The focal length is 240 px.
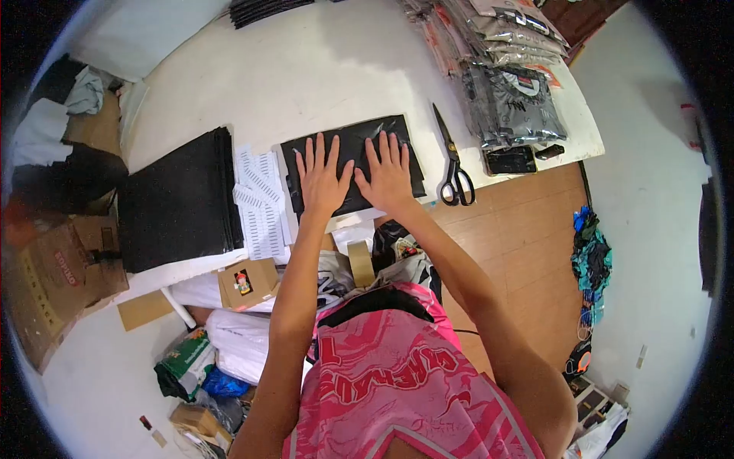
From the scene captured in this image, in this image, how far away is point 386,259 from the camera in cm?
55.5

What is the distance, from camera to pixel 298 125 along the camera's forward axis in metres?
0.48

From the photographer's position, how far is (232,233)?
471 millimetres

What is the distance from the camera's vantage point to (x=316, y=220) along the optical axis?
42.6cm

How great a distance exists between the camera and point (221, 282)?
3.615 ft

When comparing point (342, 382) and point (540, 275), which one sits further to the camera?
point (540, 275)

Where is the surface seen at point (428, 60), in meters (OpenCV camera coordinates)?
(0.180, -0.454, 0.455)

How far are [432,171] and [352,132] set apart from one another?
0.625 ft

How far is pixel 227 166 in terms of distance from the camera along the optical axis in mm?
465

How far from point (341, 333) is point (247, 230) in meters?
0.30

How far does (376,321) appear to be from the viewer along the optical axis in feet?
1.26

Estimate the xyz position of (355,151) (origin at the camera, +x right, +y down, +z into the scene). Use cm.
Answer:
(-0.5, -17.5, 45.8)

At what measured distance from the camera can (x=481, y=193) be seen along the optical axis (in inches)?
53.59

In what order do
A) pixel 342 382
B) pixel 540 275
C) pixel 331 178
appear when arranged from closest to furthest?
pixel 342 382, pixel 331 178, pixel 540 275

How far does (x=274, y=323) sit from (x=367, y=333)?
15.9 cm

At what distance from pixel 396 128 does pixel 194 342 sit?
63.42 inches

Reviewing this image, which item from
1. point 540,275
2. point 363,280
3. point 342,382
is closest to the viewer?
point 342,382

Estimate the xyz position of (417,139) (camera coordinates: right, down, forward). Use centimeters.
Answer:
(13.2, -21.9, 48.1)

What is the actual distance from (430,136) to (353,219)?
0.26 m

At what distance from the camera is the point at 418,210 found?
419 millimetres

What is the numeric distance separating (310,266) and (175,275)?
0.42 metres

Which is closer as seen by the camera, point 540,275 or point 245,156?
point 245,156
